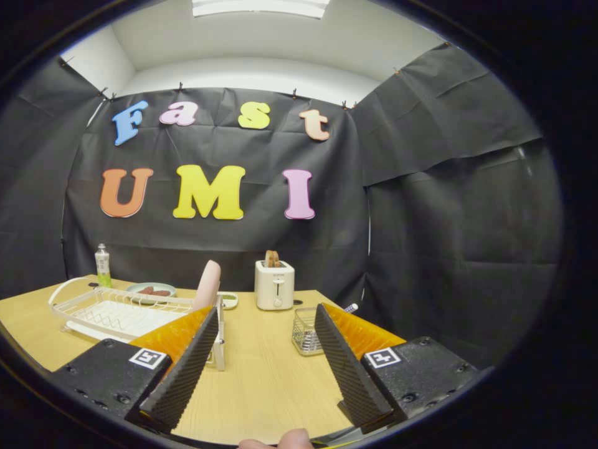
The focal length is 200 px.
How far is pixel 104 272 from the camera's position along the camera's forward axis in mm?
460

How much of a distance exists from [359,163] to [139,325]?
140.0cm

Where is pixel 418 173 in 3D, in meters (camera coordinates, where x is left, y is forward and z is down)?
(-0.581, 0.805, -0.279)

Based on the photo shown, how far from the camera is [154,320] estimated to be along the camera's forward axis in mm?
359

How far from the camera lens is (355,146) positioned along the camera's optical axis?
4.036 feet

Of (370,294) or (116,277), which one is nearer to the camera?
(116,277)

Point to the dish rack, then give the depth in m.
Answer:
(113, 312), 0.311 m

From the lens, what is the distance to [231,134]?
3.226 feet

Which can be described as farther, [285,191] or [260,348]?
[285,191]

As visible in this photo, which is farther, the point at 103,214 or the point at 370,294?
the point at 370,294

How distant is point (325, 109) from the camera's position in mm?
1230

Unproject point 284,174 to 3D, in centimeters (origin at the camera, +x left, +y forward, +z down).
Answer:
(7.1, 106.4, -30.9)

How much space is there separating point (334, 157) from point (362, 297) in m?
1.002

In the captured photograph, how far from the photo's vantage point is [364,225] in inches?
45.84

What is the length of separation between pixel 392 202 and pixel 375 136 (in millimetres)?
499

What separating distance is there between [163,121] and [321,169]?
100.6cm

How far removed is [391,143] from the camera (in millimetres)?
953

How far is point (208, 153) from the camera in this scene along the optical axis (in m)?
0.927
